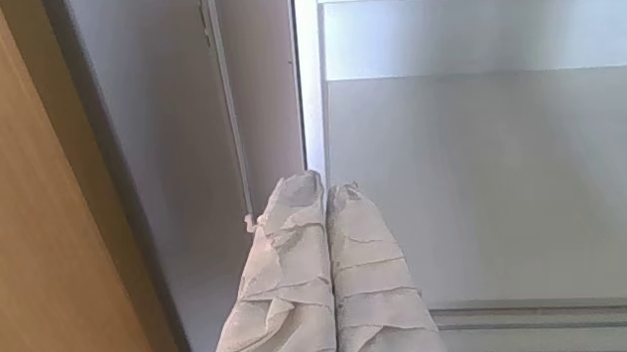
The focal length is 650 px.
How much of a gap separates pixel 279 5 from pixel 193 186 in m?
0.158

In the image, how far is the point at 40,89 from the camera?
307 mm

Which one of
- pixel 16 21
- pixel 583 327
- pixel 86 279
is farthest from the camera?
pixel 583 327

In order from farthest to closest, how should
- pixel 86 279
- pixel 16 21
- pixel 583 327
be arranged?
pixel 583 327 → pixel 86 279 → pixel 16 21

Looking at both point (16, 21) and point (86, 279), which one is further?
point (86, 279)

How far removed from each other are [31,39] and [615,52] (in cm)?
106.3

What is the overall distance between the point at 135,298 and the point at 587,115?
861mm

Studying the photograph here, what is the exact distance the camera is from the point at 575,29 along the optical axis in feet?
3.644

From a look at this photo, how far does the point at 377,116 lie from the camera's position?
3.581 feet

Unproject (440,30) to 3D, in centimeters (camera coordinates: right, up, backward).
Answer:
(20.5, 23.6, -110.1)

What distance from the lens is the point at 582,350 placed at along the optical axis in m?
0.810

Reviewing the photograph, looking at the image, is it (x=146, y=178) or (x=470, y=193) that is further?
(x=470, y=193)

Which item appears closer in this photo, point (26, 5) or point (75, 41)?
point (26, 5)

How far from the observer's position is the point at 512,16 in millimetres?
1091

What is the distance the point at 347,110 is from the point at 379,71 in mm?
102

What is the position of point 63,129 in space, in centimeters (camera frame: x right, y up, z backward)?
(-13.1, 2.5, -33.3)

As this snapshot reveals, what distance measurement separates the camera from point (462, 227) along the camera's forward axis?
93.4cm

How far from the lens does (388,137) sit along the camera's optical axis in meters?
1.058

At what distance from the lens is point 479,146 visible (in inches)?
40.84

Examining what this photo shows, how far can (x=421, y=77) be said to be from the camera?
1155 millimetres

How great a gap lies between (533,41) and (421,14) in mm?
198

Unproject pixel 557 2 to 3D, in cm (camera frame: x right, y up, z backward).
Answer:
(37.8, 27.0, -107.4)

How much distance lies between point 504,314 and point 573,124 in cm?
37.3
